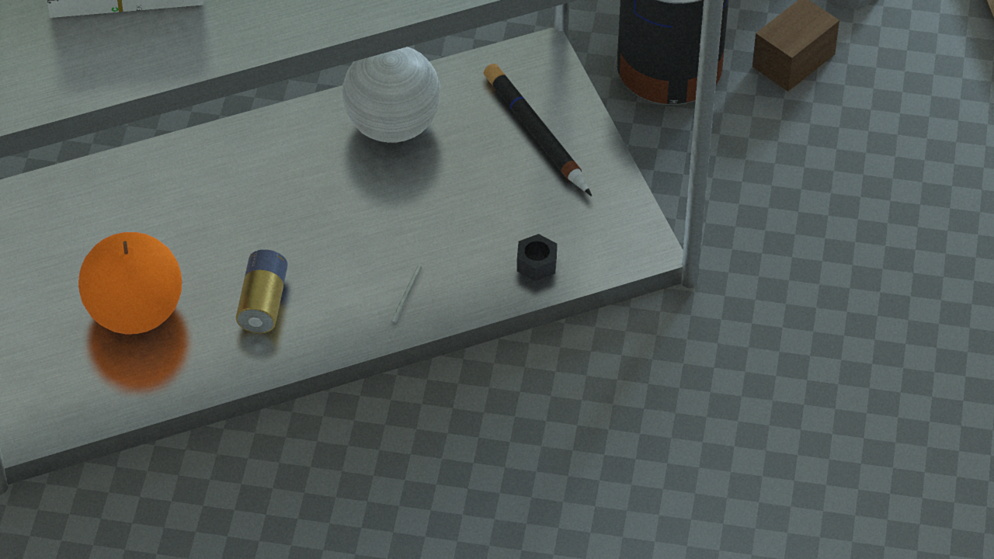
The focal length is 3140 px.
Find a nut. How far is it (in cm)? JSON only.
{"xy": [536, 248], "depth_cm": 207.7}
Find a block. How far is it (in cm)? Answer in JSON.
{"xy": [795, 43], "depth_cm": 218.0}
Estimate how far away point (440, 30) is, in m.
1.81
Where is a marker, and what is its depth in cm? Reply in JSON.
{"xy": [536, 126], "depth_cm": 213.7}
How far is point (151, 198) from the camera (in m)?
2.11
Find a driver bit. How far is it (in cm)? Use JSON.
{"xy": [406, 294], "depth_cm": 205.5}
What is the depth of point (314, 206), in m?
2.11
